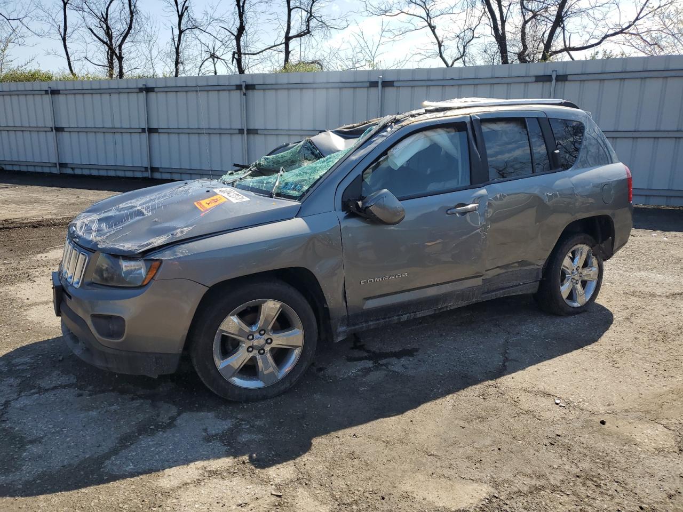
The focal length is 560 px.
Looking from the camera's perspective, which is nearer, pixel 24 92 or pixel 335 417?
pixel 335 417

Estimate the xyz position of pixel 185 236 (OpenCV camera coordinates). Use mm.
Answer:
(-900, -113, 3227)

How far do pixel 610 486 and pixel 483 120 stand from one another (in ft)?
8.90

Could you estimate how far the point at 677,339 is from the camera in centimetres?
446

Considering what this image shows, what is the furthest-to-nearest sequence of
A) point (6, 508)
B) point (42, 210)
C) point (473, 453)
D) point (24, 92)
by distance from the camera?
point (24, 92), point (42, 210), point (473, 453), point (6, 508)

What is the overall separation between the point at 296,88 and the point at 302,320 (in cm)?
1008

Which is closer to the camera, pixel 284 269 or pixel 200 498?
pixel 200 498

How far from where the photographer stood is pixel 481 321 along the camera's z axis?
4852mm

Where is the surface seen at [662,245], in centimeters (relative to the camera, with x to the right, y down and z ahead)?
(445, -15, 774)

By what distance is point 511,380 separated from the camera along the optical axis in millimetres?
3781

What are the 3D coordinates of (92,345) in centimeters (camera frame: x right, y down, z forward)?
(-145, 52, 323)

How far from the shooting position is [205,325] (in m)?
3.21

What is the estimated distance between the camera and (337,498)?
2611 mm

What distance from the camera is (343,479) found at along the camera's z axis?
9.01 ft

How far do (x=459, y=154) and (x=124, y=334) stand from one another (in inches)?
103

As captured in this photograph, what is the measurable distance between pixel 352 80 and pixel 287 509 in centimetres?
1076

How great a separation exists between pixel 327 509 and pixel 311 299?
4.79 feet

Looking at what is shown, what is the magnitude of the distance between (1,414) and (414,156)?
3.09m

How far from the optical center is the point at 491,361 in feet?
13.4

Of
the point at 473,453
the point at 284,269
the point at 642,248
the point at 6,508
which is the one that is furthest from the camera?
the point at 642,248

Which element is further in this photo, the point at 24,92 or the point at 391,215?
the point at 24,92

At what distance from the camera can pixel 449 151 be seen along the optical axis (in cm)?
413

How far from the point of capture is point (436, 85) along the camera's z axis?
453 inches
